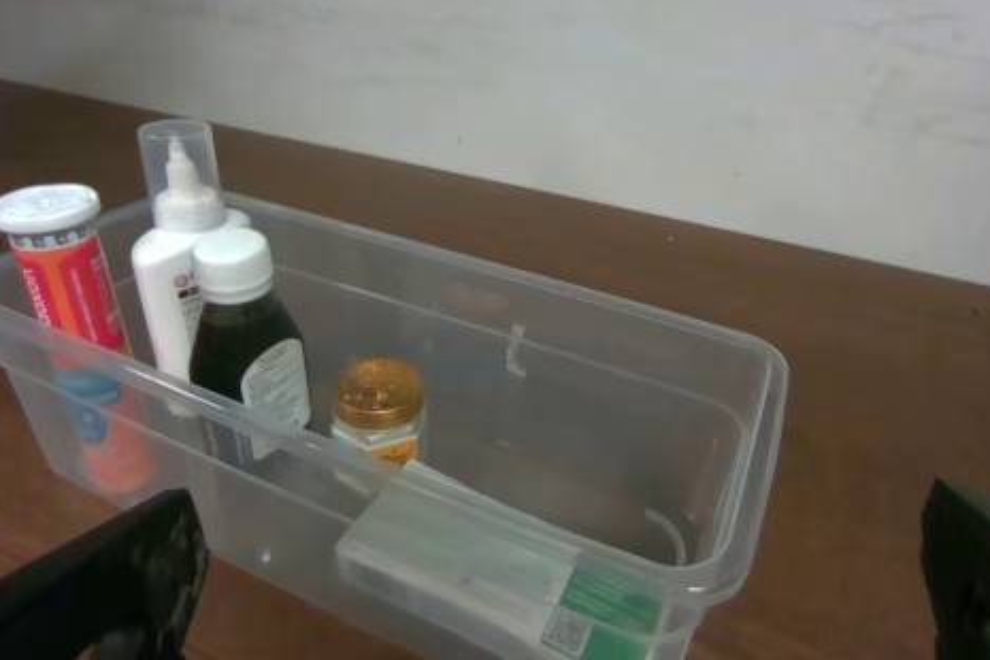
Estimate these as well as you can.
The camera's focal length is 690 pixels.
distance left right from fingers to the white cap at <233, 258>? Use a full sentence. The side offset from the fingertips to the white cap at <233, 258> works out to 12.5 cm left.
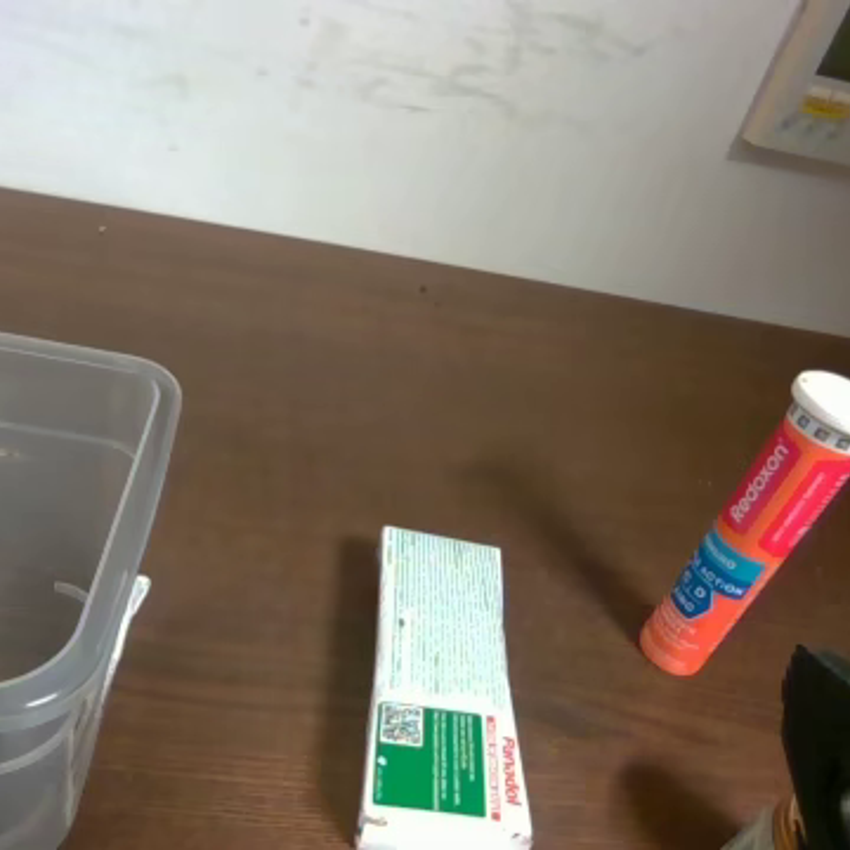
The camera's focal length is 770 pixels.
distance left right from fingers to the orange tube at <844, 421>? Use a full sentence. The side offset from the fingertips to the orange tube at <844, 421> works out to 15.6 cm right.
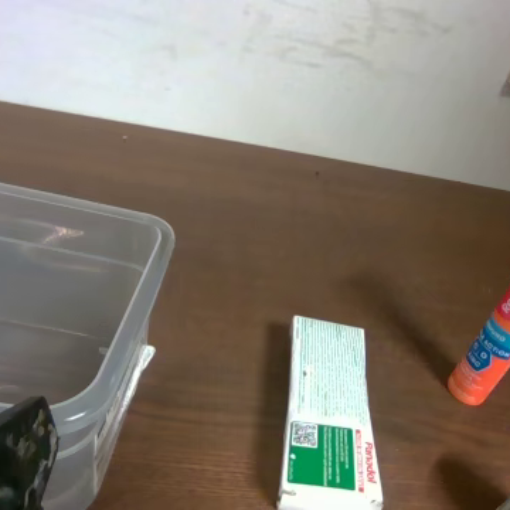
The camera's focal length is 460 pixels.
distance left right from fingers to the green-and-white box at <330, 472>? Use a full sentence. The side offset from the fingertips to the green-and-white box at <330, 472> works out to 2.7 cm right.
